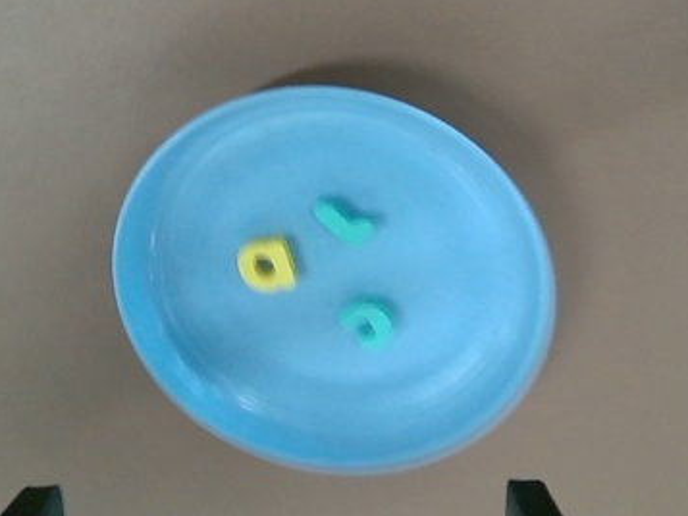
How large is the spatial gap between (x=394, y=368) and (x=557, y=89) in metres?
0.16

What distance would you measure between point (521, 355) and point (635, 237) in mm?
73

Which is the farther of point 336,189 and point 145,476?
point 145,476

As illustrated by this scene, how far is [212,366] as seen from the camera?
38.1 centimetres

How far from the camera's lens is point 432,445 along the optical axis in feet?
1.23

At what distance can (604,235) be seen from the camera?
0.33 m

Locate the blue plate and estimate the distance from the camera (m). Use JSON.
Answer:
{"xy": [428, 384], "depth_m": 0.376}

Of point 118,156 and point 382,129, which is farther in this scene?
point 118,156

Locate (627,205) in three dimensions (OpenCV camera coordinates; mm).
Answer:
(123, -23, 325)

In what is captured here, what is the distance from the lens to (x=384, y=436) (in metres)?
0.39

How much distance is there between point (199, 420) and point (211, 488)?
8.0 cm

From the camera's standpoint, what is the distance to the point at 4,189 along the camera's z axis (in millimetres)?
360

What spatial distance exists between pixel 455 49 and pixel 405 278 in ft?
0.35

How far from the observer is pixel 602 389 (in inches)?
14.72

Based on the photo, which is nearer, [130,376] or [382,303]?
[382,303]

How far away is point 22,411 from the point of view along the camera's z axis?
429 millimetres

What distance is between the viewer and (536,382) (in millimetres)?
376

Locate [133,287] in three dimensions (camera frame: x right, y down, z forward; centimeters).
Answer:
(-9.9, 1.4, 35.2)
